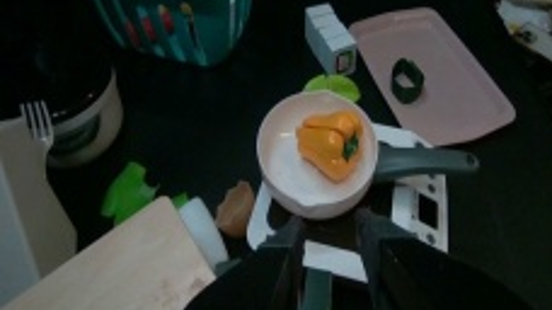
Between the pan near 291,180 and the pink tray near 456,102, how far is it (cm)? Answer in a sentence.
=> It comes to 24.8 cm.
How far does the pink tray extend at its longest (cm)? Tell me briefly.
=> About 20.8 cm, I think.
